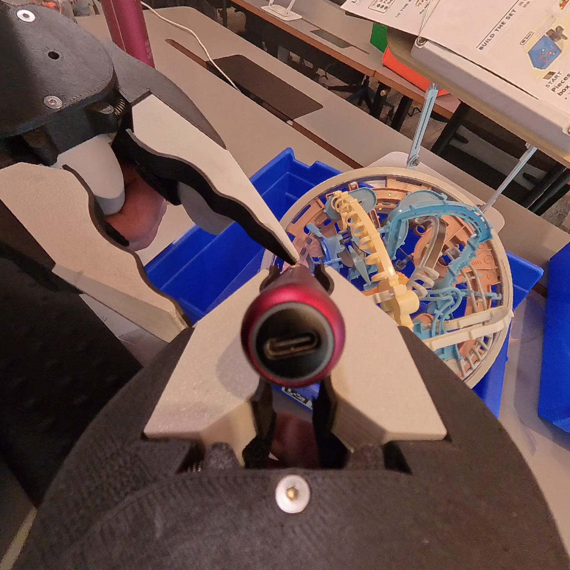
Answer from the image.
Report the depth value at the point at (159,145). (in cm) Return JSON. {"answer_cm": 13.5}
Guess how far the point at (447,25) is from the lens. (in cm) Return JSON. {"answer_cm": 31.8}
Measure how far the point at (229,143) and the point at (52,475) are from each other. (in cm) Return JSON. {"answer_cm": 46.2}
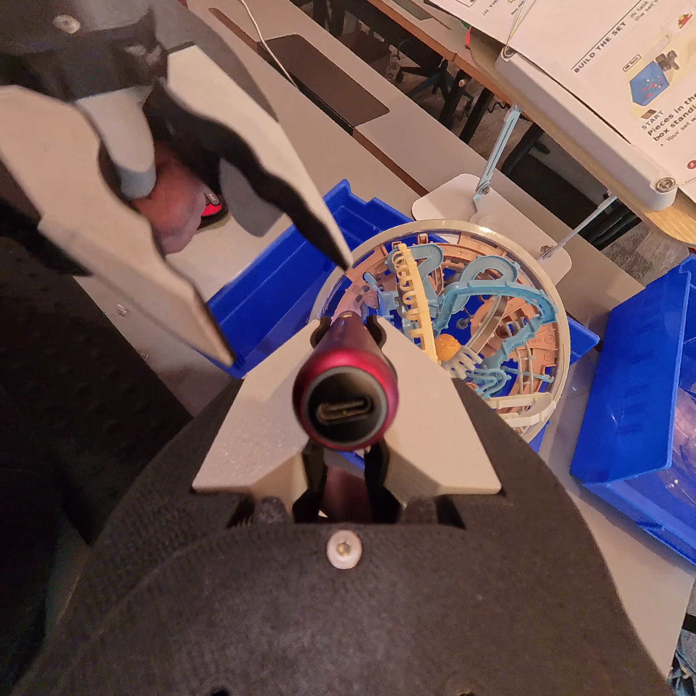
Report the depth value at the point at (410,261). (in cm) Return JSON. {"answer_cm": 18.5}
Guess how far the point at (692,675) is from the lens. (in cm) Return JSON. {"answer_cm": 112.5}
Measure how far the point at (692,675) and the point at (358,155) are from each other. (in cm) Return JSON. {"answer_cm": 214.5}
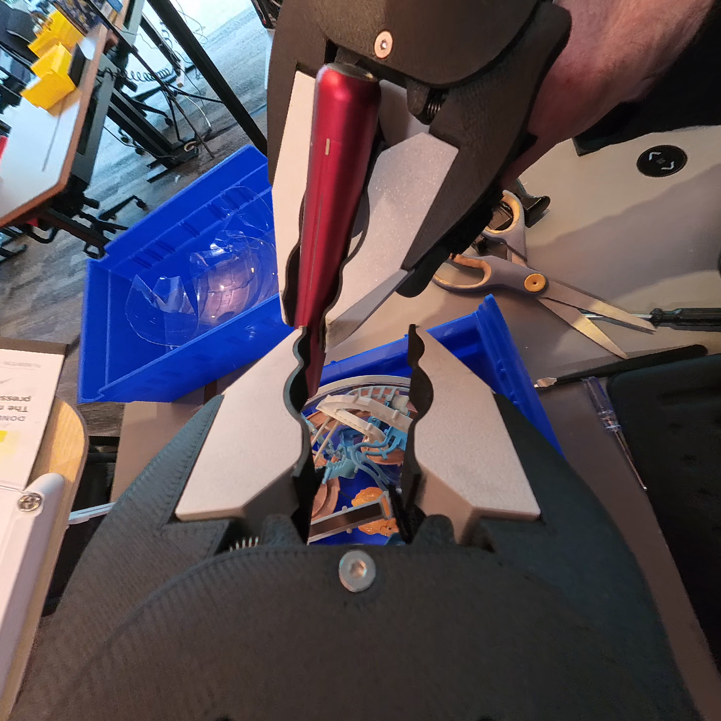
Report the depth value at the point at (640,117). (in cm) Return JSON. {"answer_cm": 13.6}
Guess how far the point at (432,608) is from the lens. (in cm) Return JSON. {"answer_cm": 4.5}
Measure how far the point at (640,117) and the point at (109,278) are from each other. (in cm) Return JSON. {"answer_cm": 55.6}
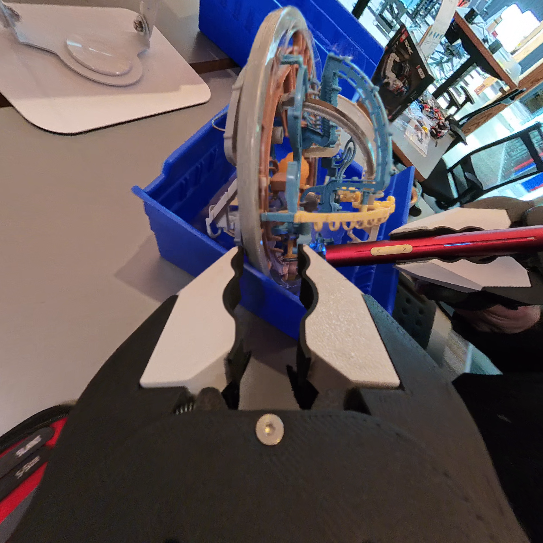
Report the depth value at the point at (396,23). (in cm) Return JSON. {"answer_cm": 430.0}
Guess how far the point at (466,235) is from the lens. (in cm) Return JSON. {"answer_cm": 17.3}
Measure how far the point at (532,44) and the point at (9,71) are from each other. (in cm) Return JSON. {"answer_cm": 768.2}
